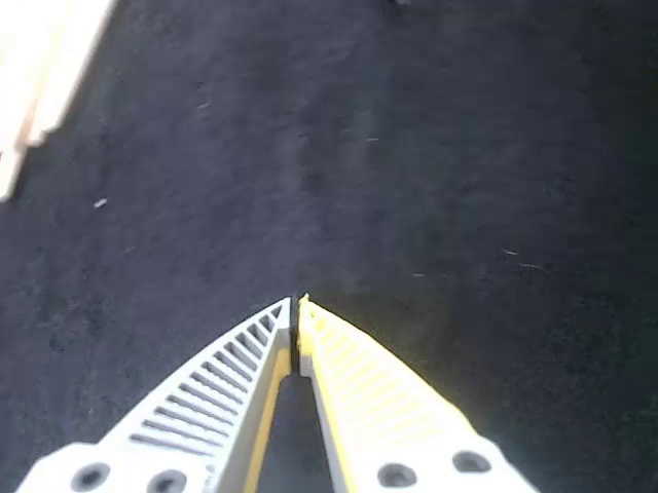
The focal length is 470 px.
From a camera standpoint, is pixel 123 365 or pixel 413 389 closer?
pixel 413 389

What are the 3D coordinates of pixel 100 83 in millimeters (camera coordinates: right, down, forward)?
(-72, -52, 155)

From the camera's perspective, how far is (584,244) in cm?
13.1

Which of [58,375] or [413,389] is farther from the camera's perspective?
[58,375]

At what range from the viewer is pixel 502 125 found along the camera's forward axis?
13.6 cm

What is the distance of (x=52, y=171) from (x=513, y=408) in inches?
6.30

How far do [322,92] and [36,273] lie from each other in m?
0.109

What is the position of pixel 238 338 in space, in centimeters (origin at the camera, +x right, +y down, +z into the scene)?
(-1.9, 2.3, 11.2)

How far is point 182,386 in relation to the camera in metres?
0.095

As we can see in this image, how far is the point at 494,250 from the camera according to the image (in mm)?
134

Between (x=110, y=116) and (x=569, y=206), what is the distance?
0.144 meters

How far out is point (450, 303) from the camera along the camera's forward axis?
0.441 ft

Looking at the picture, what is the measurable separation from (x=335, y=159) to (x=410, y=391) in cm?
7.5

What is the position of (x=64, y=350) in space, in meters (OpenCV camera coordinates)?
(-0.081, 0.035, 0.150)

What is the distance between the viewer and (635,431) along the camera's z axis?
126mm

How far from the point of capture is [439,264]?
0.136 metres

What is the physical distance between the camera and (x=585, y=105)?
0.134 m

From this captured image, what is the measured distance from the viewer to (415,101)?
0.140m
